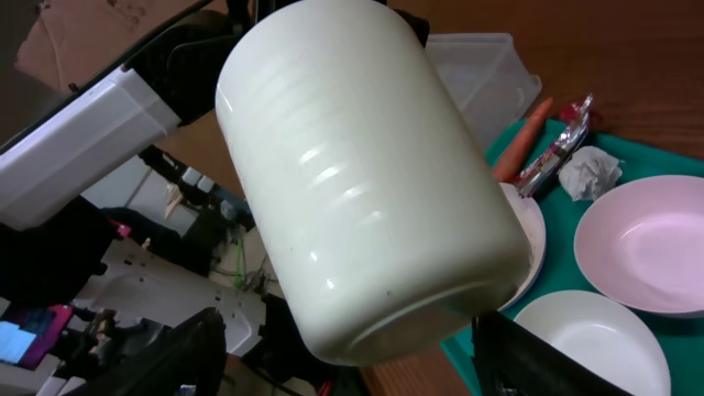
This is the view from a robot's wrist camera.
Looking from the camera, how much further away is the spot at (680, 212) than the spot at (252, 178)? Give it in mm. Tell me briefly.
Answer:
218 mm farther.
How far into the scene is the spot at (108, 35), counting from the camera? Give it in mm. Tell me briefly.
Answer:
Looks like 800 mm.
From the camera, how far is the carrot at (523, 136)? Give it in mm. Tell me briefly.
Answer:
Around 468 mm.
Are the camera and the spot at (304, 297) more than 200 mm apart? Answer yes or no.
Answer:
no
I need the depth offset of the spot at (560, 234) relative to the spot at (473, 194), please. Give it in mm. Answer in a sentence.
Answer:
The spot at (560, 234) sits 317 mm further back.
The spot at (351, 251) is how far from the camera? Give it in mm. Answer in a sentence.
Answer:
The camera is 71 mm from the spot at (351, 251).
